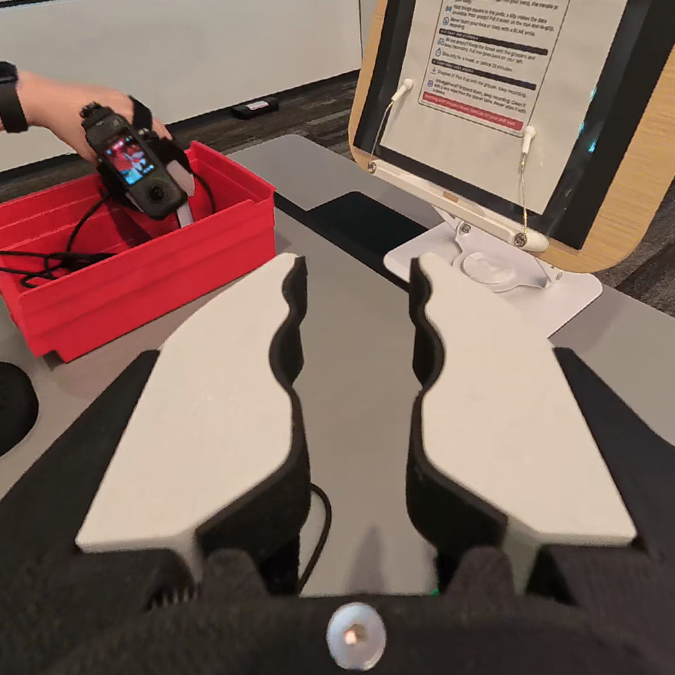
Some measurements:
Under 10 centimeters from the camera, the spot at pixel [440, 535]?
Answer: yes
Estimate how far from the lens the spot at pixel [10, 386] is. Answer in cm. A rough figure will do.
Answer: 50
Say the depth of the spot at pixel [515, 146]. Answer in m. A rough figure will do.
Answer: 0.40
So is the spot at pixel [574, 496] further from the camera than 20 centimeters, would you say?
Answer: no
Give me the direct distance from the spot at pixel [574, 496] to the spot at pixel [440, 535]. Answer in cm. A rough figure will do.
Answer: 2
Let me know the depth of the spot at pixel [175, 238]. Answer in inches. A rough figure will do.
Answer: 21
